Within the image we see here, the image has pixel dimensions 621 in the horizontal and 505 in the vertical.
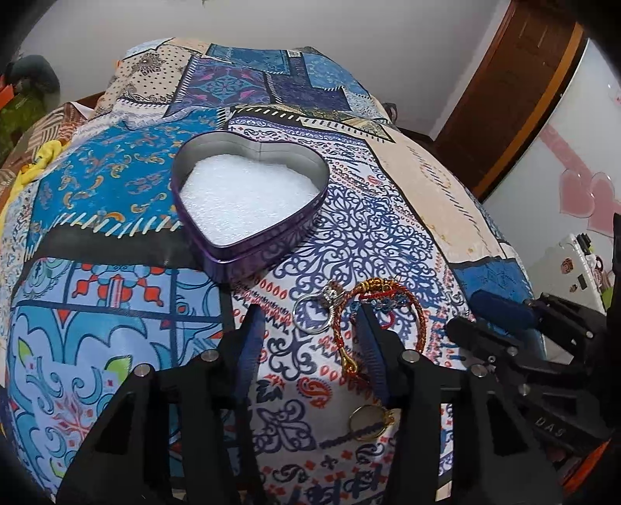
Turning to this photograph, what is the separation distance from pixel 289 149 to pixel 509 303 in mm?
191

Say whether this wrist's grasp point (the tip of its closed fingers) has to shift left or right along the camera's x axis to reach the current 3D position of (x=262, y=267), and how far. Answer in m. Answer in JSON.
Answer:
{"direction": "left", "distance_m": 0.027}

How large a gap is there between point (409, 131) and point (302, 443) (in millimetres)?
2272

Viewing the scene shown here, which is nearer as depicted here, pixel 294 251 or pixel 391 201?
pixel 294 251

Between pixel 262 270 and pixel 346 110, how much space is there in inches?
20.83

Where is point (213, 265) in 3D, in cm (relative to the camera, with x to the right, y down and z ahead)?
(-4.8, 0.7, 11.1)

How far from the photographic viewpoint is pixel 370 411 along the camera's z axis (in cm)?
9.5

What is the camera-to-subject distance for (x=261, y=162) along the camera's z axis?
0.16 m

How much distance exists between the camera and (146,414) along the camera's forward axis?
43mm

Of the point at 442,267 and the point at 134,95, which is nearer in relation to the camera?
the point at 442,267

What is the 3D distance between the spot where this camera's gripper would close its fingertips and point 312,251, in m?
0.04

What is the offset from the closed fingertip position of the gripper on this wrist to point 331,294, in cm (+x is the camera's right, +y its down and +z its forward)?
(1.1, -1.0, 0.0)

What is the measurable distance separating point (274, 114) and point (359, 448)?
0.31 metres

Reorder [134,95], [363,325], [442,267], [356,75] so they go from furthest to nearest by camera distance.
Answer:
[356,75] > [134,95] > [442,267] > [363,325]

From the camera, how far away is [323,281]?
0.444 feet

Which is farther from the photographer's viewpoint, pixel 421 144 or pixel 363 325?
pixel 421 144

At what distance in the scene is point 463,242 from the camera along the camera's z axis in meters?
0.21

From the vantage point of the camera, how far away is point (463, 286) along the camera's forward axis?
0.529 ft

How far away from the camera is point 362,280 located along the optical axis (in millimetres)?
144

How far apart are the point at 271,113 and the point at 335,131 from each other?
82mm

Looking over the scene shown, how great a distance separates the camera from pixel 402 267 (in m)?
0.16

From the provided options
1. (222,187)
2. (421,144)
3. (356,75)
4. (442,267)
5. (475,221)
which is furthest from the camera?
(421,144)

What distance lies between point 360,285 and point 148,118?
0.42 meters

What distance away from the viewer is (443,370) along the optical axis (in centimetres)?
6.6

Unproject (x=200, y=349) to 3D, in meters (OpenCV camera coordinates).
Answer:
(-0.055, 0.050, 0.103)

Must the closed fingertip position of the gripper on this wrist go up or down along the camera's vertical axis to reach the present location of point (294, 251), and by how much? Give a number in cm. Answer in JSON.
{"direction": "up", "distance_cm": 3.4}

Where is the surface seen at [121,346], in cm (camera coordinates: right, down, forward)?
(-9.0, 4.6, 7.9)
